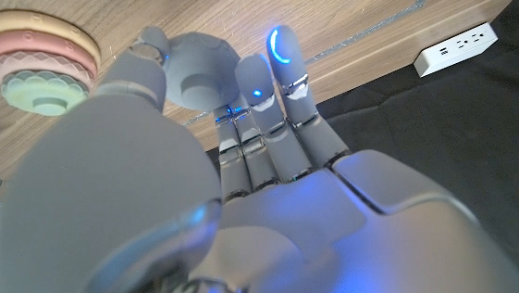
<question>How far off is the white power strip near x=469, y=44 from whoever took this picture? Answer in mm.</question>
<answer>Around 482 millimetres.</answer>
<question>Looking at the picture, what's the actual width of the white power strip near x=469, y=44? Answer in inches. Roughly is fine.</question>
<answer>I'd say 2 inches.</answer>
